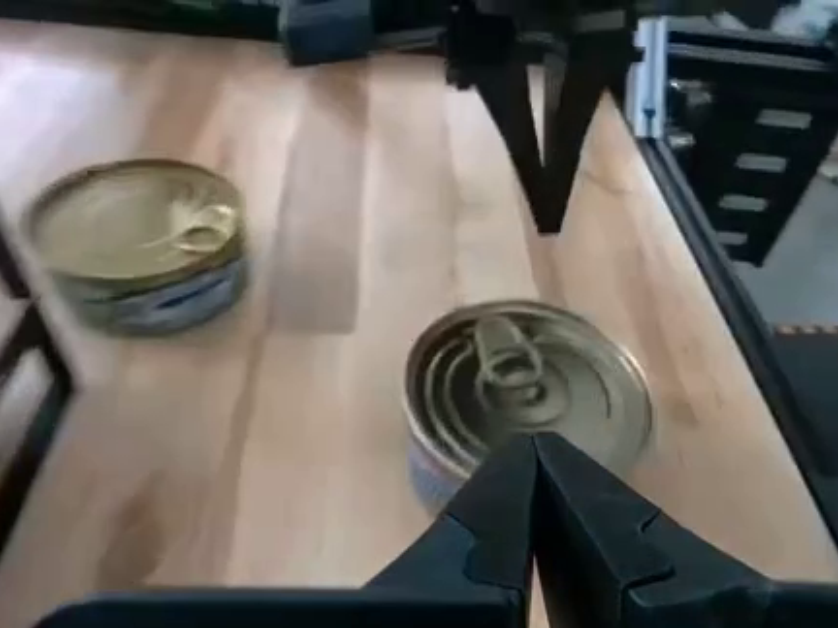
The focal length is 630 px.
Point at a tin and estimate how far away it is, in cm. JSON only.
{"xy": [516, 371], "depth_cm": 20.9}
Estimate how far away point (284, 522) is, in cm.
21.4
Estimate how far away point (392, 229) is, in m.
0.33
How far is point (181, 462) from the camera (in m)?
0.22
